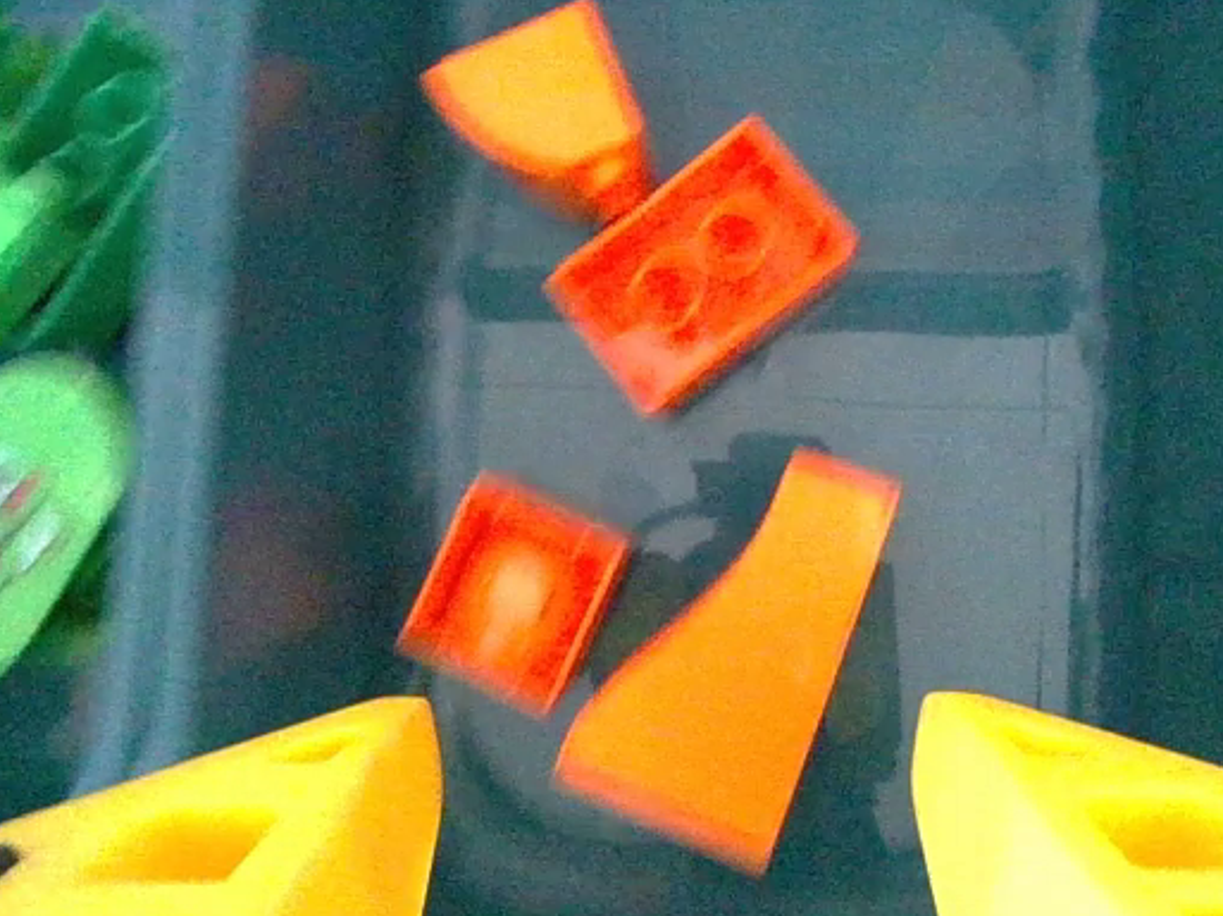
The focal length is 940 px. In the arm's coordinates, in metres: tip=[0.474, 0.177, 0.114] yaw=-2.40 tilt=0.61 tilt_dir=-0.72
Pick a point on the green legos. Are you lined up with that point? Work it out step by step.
Green legos: at (3, 270)
Where the gripper would land if lowered vertically: (704, 659)
Error right in the image ≈ -0.131 m
Error up in the image ≈ 0.073 m
Image right, in the arm's axes = (cos(yaw), sin(yaw)) = (cos(-2.40), sin(-2.40)) = (-0.737, -0.675)
Image up, in the arm's axes = (-sin(yaw), cos(yaw)) = (0.675, -0.737)
Move = error right × image right + error up × image up = -0.131 × (-0.737, -0.675) + 0.073 × (0.675, -0.737) = (0.146, 0.035) m
Target = tip + move = (0.474, 0.177) + (0.146, 0.035) = (0.620, 0.212) m
Distance to move = √(0.146² + 0.035²) = 0.150 m
Lined up (within 0.02 m)? 0.150 ≥ 0.02, so no
